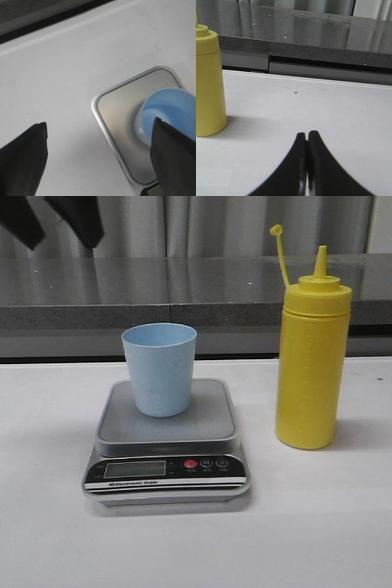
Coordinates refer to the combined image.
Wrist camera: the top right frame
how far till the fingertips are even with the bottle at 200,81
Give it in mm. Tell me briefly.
178 millimeters more.
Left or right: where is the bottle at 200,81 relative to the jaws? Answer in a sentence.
The answer is left.
